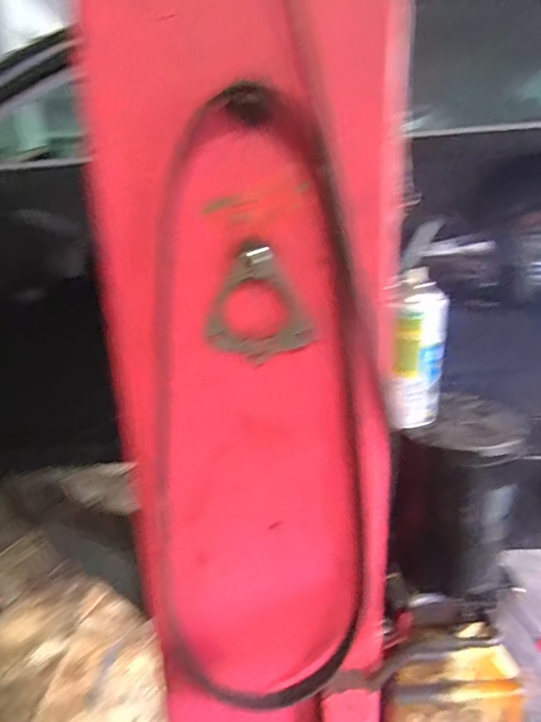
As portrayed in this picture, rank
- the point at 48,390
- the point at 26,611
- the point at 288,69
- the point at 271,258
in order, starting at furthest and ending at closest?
1. the point at 26,611
2. the point at 48,390
3. the point at 271,258
4. the point at 288,69

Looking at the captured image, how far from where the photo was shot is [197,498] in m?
0.560

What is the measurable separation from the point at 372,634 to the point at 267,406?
359 mm

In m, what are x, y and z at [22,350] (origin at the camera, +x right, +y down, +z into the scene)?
(-0.929, -0.039, 1.901)

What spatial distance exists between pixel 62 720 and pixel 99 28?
2.097 meters

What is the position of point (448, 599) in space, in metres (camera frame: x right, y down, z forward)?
(0.227, 0.304, 0.643)

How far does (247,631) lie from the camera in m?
0.635

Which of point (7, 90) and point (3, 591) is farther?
point (3, 591)

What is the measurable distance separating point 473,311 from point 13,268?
5.724ft

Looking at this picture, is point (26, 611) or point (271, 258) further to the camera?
point (26, 611)

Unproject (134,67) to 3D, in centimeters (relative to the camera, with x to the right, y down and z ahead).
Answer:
(-11.7, -25.1, 43.3)

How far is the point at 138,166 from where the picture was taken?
456mm

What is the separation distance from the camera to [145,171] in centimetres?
45.6

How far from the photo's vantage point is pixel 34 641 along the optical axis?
81.62 inches

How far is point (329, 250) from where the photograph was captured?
479 mm

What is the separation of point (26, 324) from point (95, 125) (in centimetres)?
160.0

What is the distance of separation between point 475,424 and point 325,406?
21.5 cm

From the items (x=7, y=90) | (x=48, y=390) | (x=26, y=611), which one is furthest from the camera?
(x=26, y=611)

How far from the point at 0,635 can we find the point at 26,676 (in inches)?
7.70

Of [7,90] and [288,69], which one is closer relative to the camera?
[288,69]

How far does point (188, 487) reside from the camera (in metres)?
0.551

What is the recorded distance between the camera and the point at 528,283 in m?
1.777

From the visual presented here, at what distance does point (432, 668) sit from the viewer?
0.685 metres
